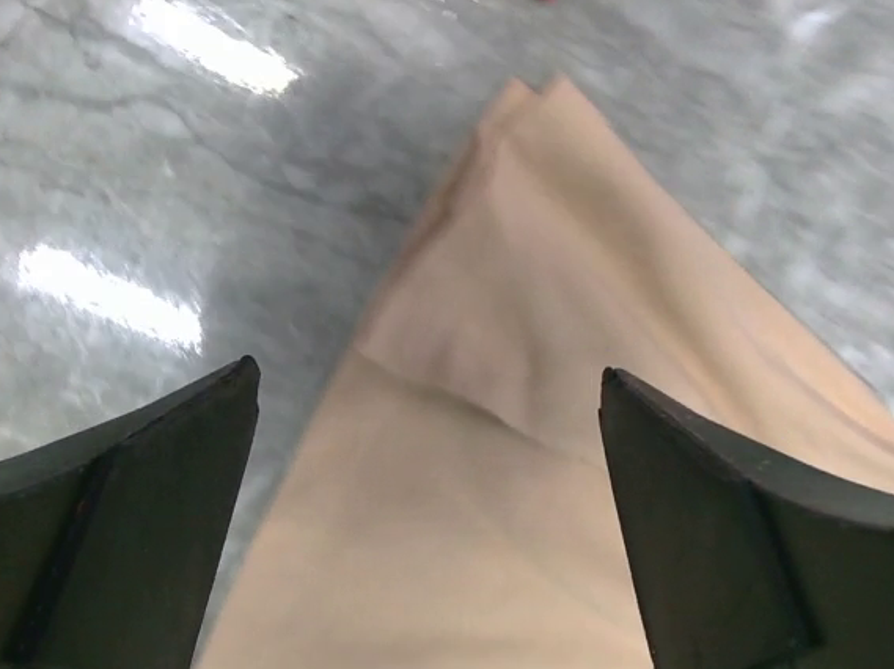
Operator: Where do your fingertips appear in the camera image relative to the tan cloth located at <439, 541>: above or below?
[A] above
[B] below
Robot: [A]
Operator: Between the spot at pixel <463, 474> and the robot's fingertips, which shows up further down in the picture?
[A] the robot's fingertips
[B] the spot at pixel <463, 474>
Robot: [B]
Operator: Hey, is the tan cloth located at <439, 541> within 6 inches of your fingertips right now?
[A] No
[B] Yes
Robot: [B]
